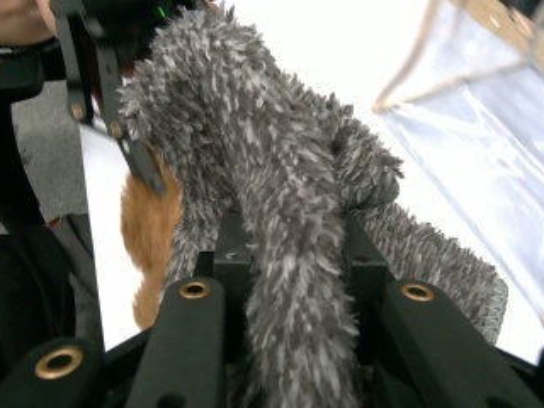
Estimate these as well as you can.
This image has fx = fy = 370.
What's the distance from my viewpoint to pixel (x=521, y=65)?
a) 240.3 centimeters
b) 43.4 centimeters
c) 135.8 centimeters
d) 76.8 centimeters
b) 43.4 centimeters
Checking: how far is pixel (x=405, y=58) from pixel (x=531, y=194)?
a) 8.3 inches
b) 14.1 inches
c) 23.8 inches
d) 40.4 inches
a) 8.3 inches
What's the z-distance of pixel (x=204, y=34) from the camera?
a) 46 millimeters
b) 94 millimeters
b) 94 millimeters
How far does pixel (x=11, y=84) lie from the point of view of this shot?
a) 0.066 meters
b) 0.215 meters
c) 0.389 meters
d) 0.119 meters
c) 0.389 meters
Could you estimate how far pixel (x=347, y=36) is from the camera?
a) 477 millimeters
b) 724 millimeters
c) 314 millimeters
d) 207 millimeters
a) 477 millimeters
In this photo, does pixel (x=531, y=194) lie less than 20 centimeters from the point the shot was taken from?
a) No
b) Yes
a) No
